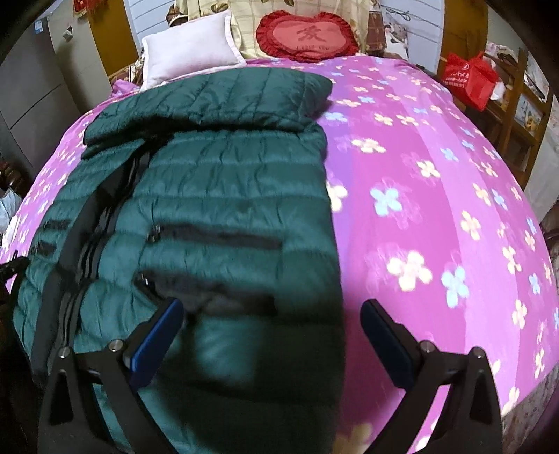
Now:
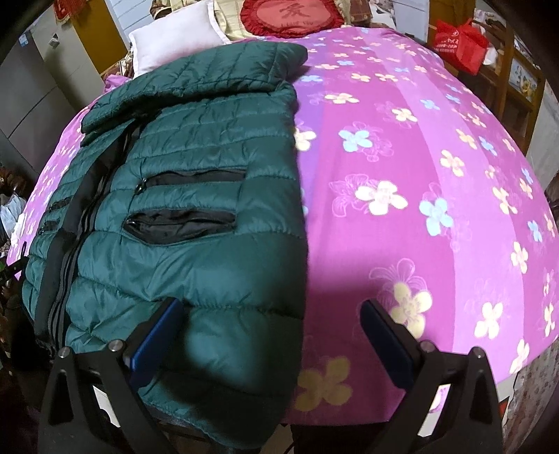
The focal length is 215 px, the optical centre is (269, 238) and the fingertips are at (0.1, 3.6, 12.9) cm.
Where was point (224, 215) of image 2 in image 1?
[263, 297]
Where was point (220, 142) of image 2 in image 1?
[249, 194]
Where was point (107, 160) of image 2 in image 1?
[111, 188]
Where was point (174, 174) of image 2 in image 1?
[196, 230]
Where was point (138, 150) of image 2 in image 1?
[149, 184]
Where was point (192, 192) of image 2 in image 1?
[220, 259]
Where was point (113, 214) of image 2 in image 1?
[120, 264]
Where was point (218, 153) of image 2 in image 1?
[249, 211]
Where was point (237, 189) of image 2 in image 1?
[275, 264]
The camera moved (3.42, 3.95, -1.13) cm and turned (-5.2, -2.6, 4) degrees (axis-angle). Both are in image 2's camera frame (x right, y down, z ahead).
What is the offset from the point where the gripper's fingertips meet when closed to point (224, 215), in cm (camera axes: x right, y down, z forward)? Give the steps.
In image 1: (263, 297)
Lens distortion: small
Without the rotation = (263, 297) rotated by (5.2, 2.6, -4) degrees = (276, 276)
Parallax in y = 276 − 215 = 61 px
Pixels from centre = 276 − 238 = 38 px
Depth = (focal length × move down − pixels from centre × move ahead) / parallax = (215 × 3.95 − 38 × (-1.13)) / 61 = (849.25 − (-42.94)) / 61 = 892.19 / 61 = 14.6 cm
Right of the camera = (x − centre x) × depth / focal length = (224 − 269) × 14.6 / 215 = -3.1 cm
Down from the camera = (y − centre y) × depth / focal length = (215 − 238) × 14.6 / 215 = -1.6 cm
From the fingertips = (right, down, depth) − fingertips = (-3.1, -1.6, 14.6) − (0.1, 3.6, 12.9) = (-3.2, -5.2, 1.7) cm
If I closed now, would that point be between the fingertips? no
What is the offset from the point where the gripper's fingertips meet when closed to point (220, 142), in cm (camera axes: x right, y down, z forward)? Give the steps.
In image 1: (249, 194)
Lens distortion: too large to triangulate
Estimated depth ≈ 18.3 cm
Right of the camera ≈ -4.6 cm
Down from the camera ≈ -9.1 cm
From the fingertips = (right, down, depth) − fingertips = (-4.6, -9.1, 18.3) − (0.1, 3.6, 12.9) = (-4.7, -12.7, 5.4) cm
If I closed now, would that point be between the fingertips? no
